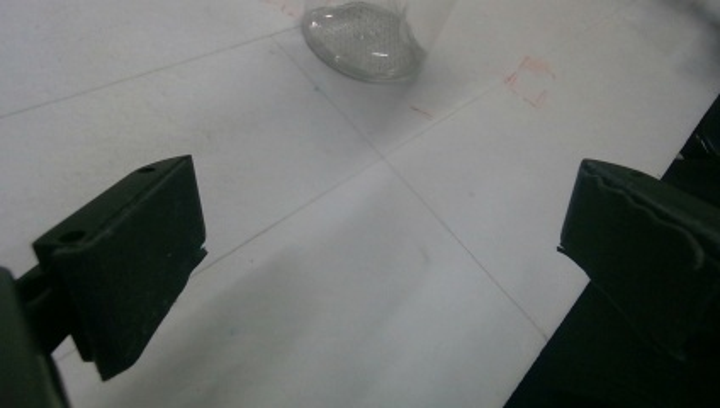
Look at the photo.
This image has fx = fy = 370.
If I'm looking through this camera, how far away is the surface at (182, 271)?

It's roughly 7.8 cm from the lens.

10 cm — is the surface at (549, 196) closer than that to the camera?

No

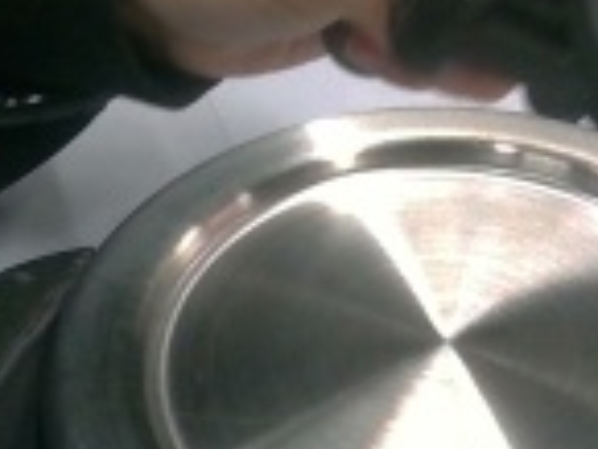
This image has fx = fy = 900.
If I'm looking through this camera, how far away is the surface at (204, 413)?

It's roughly 7.0 cm from the lens.

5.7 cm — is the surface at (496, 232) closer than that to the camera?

No

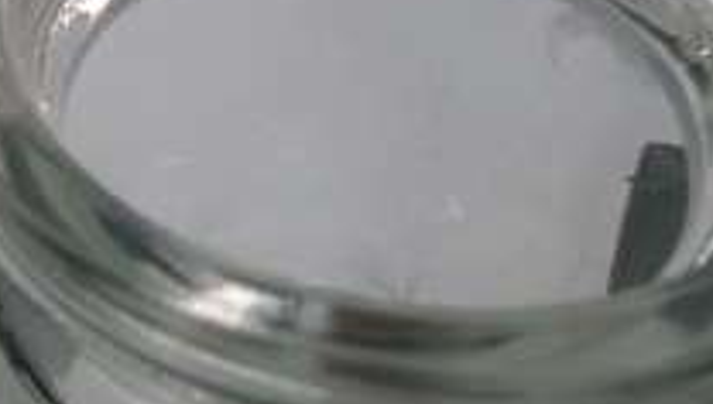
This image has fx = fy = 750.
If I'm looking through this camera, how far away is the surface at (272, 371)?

It's roughly 6.8 cm from the lens.

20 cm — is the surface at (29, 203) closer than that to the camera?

Yes

